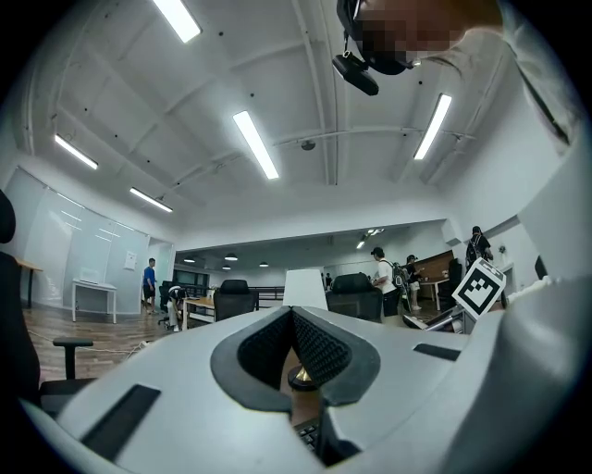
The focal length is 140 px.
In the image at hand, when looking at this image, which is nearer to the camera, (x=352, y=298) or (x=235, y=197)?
(x=352, y=298)

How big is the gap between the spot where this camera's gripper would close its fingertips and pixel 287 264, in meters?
5.197

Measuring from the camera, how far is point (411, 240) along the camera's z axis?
4.833 m

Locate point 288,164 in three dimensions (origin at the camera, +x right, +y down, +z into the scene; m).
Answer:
(-0.152, -1.714, 3.056)

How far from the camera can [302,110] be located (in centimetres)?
187.7

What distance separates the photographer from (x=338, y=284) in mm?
1248

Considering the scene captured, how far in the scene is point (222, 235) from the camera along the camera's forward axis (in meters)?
3.813

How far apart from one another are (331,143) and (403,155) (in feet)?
5.653

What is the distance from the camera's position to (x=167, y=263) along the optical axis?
392.9 cm

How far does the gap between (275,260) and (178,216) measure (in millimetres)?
4118

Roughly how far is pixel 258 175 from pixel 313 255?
338.3 cm

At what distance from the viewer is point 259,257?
539.7cm

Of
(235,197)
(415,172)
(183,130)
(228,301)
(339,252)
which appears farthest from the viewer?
(339,252)

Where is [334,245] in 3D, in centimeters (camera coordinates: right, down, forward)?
(154.1, 34.2, 526.7)

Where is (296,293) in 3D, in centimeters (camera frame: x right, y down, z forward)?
(0.6, 17.6, 41.2)

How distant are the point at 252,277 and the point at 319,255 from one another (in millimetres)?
2768

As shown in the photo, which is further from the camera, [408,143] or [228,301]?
[408,143]

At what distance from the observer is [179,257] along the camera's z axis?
530.6 centimetres

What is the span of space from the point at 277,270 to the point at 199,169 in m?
4.128

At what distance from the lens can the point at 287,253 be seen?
5351 millimetres

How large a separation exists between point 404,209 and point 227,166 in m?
4.442

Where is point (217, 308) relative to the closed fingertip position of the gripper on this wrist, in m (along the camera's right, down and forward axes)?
(-0.925, 0.806, 1.325)

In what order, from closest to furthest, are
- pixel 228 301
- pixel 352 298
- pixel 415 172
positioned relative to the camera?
1. pixel 352 298
2. pixel 228 301
3. pixel 415 172

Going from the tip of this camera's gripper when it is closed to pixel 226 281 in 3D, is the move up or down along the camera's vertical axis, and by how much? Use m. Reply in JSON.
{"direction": "down", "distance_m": 0.514}

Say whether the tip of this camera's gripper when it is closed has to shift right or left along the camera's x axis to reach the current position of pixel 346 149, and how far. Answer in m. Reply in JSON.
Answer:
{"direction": "right", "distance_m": 1.022}

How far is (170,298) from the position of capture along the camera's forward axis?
96.44 inches
